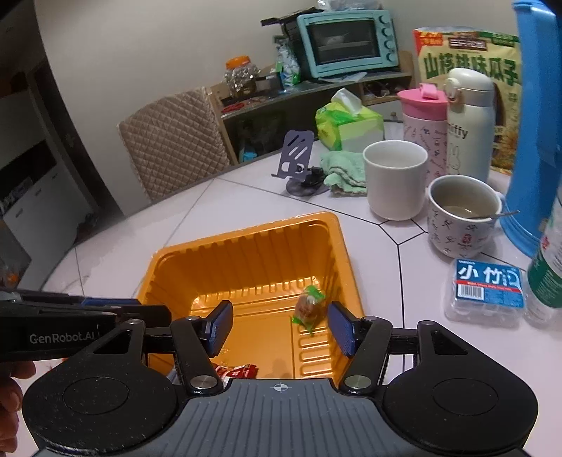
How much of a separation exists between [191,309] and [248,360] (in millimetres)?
104

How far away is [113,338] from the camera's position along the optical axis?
0.070 m

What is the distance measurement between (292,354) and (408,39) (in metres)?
1.286

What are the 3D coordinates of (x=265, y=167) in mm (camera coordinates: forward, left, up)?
(549, 34, 162)

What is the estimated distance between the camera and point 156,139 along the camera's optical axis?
98.8 cm

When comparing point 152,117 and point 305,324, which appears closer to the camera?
point 305,324

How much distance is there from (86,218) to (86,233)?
0.321 m

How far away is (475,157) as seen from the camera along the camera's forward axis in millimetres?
250

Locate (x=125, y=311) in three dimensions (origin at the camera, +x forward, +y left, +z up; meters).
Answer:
(0.131, 0.091, -0.040)

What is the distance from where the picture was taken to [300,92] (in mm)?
896

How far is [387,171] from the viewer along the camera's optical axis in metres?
0.273

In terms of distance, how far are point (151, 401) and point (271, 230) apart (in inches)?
9.10

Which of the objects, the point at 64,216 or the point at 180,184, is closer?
the point at 180,184

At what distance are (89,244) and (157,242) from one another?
28.3cm

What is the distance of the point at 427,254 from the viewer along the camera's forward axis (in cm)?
27.3

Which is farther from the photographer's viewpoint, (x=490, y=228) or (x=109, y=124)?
(x=109, y=124)

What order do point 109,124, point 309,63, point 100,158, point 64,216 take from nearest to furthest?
1. point 309,63
2. point 109,124
3. point 100,158
4. point 64,216

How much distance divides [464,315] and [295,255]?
188 millimetres

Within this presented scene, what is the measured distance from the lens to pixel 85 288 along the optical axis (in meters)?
0.404

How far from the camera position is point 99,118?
1020 millimetres

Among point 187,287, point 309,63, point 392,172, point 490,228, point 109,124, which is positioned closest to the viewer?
point 490,228

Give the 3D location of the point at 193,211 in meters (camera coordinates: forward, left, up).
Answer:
(0.489, 0.170, 0.061)

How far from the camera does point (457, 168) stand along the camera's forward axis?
0.278m
